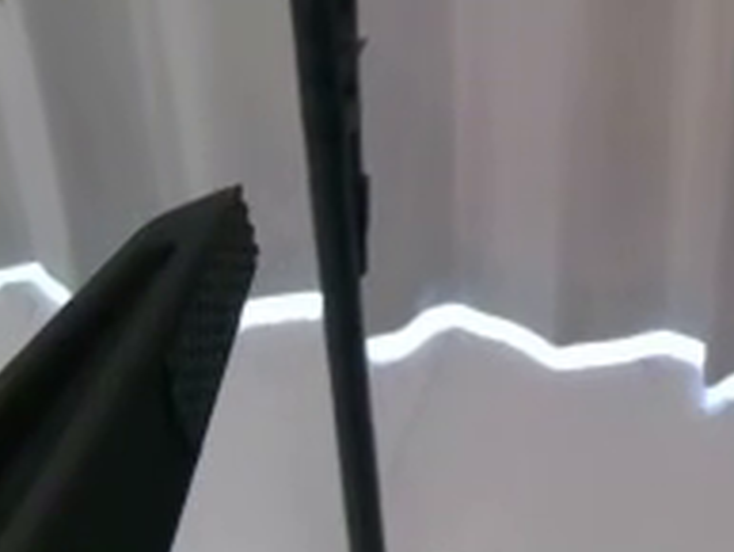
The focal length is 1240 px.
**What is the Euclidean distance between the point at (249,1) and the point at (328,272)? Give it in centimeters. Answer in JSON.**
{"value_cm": 72.7}

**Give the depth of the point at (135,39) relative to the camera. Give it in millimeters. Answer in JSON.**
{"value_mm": 1443}

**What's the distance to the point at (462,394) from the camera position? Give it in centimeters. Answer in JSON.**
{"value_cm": 139.0}

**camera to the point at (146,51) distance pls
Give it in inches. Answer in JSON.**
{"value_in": 56.8}

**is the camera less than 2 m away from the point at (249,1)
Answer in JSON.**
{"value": true}

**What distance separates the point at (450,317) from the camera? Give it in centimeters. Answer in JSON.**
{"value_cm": 148.5}

